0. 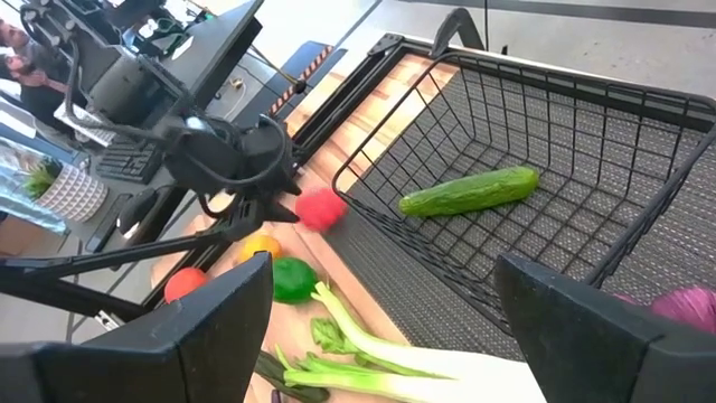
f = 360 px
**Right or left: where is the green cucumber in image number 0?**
Right

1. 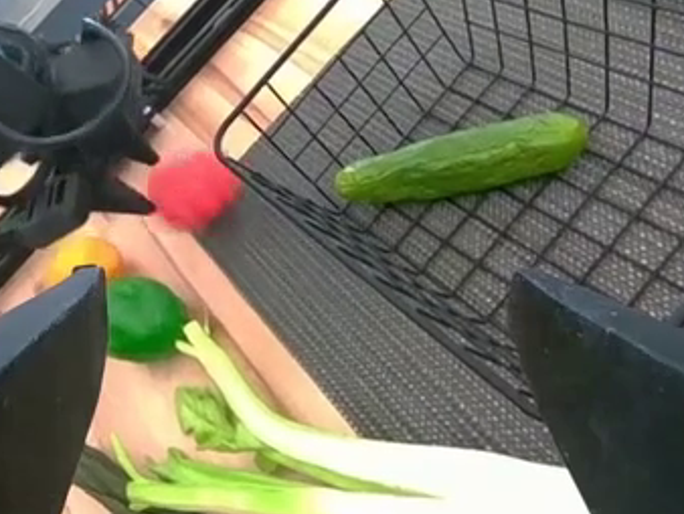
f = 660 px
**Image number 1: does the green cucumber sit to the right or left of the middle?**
Right

